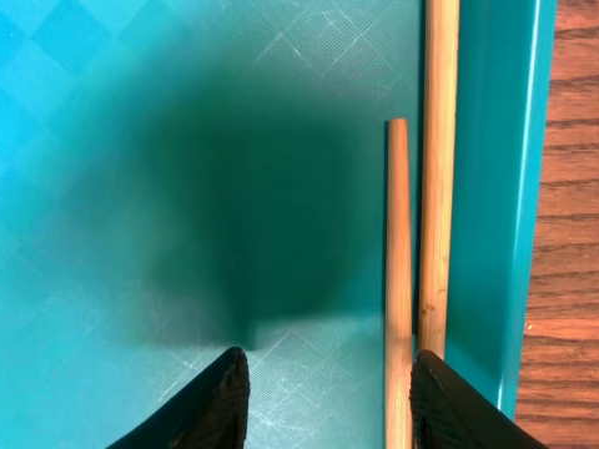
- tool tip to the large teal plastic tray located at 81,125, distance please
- 3.2 in.
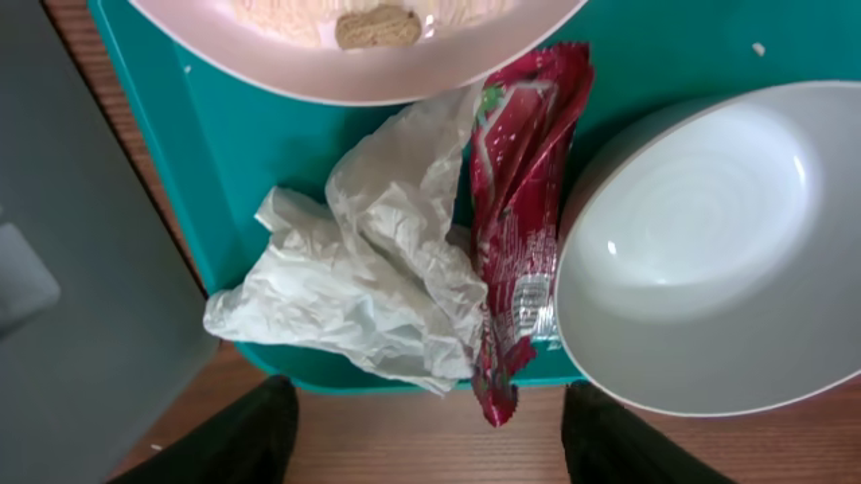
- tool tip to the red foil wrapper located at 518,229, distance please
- 3.6 in.
